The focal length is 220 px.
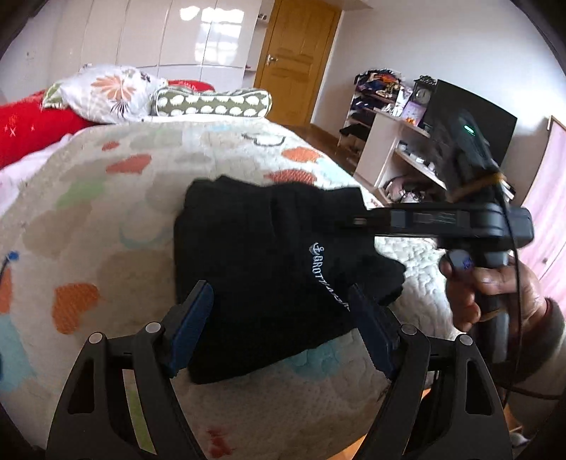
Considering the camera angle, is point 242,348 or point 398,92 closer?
point 242,348

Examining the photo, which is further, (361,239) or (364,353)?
(361,239)

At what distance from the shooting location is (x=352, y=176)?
1.810 metres

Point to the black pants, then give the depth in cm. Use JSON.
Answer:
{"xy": [269, 269], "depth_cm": 17.1}

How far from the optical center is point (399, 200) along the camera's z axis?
1376 mm

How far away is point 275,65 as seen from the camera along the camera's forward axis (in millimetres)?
2233

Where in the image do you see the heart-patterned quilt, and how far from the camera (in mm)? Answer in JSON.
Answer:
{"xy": [106, 219], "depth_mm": 202}

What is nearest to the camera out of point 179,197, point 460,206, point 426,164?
point 460,206

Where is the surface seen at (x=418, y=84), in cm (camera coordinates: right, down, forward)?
(119.4, -127.4, 127.4)

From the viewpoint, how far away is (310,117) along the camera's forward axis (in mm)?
2974

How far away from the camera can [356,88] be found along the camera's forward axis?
1.788m

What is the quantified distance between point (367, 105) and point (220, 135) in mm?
1922

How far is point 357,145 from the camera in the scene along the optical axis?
2141 millimetres

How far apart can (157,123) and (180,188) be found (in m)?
0.396

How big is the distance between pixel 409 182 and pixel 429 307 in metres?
1.557

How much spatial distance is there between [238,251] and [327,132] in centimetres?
299.0

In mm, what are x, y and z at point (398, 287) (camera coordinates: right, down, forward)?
(116, 54, 187)

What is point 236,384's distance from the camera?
0.120 m

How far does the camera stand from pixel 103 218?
203mm
